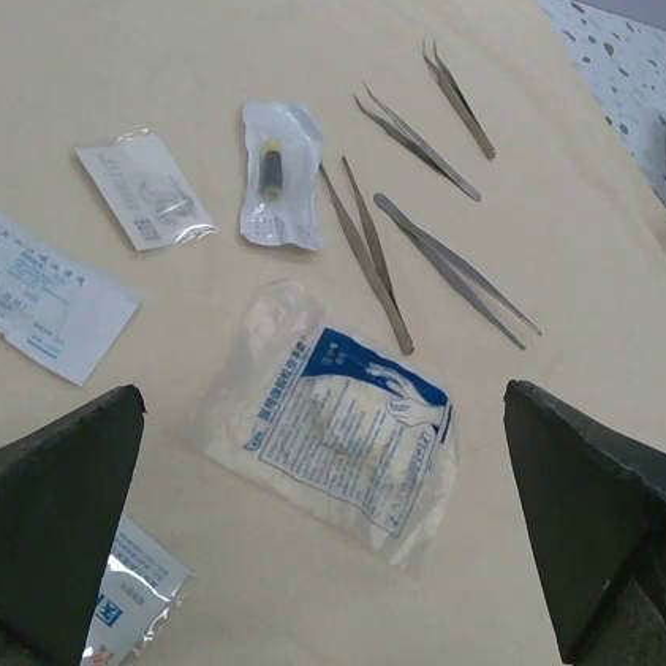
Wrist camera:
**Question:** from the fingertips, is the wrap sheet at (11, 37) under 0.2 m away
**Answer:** no

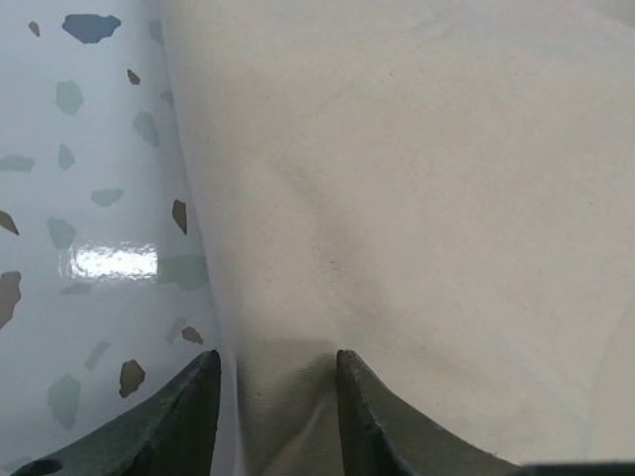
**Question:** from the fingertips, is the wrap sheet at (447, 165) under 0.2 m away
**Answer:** yes

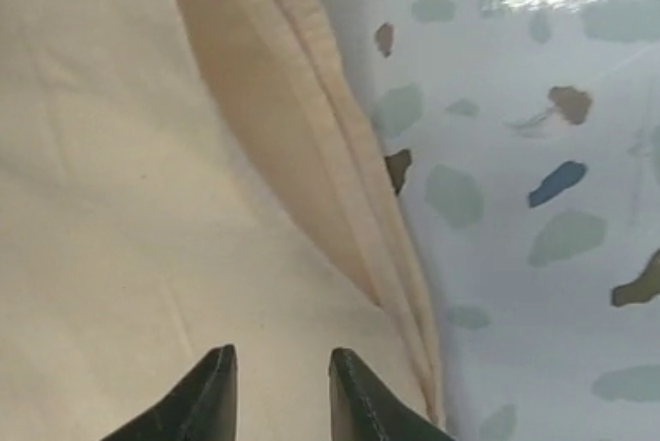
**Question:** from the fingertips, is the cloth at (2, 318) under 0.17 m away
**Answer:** yes

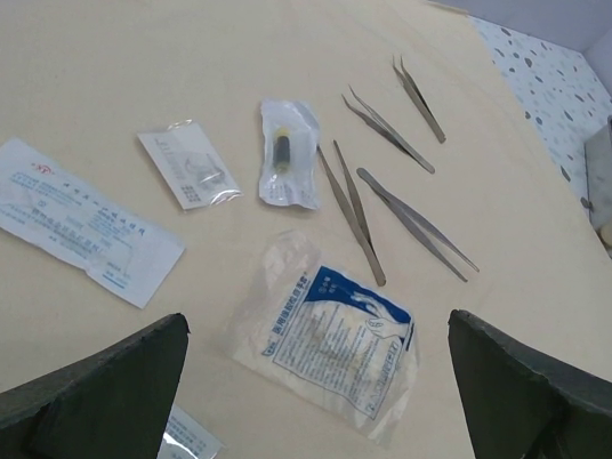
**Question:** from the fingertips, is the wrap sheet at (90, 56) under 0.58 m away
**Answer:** yes

